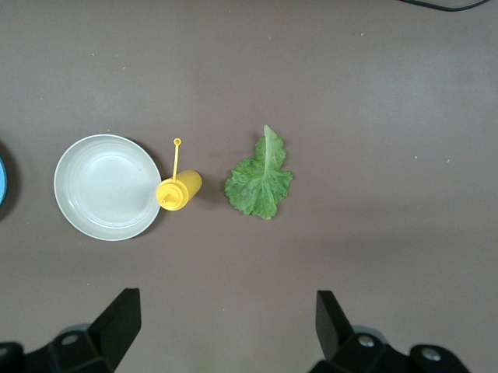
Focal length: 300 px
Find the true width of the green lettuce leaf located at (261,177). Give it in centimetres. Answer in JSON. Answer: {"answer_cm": 10.7}
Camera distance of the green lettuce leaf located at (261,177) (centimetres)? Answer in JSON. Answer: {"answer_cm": 55.1}
